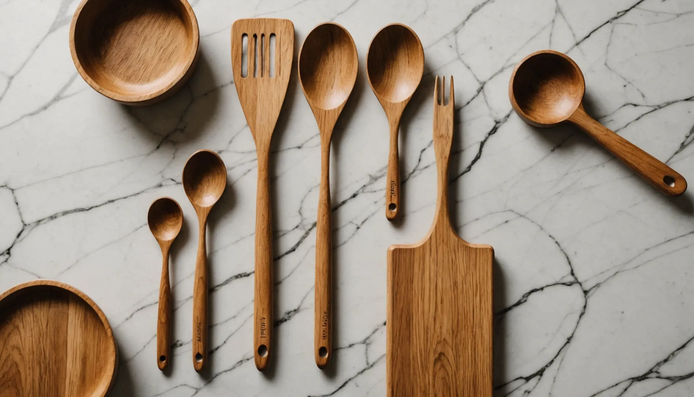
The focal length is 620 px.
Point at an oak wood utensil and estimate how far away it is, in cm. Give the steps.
Pixel: (261, 127)
Endpoints: (261, 18), (261, 368)
Size in pixels = 368 - 18 = 350 px
Physical size ≈ 30.0 cm
Depth = focal length · physical size / size in pixels = 620 · 30.0 / 350 = 53.1 cm
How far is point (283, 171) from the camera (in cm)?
53.7
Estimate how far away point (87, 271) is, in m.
0.536
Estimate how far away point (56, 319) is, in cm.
51.9
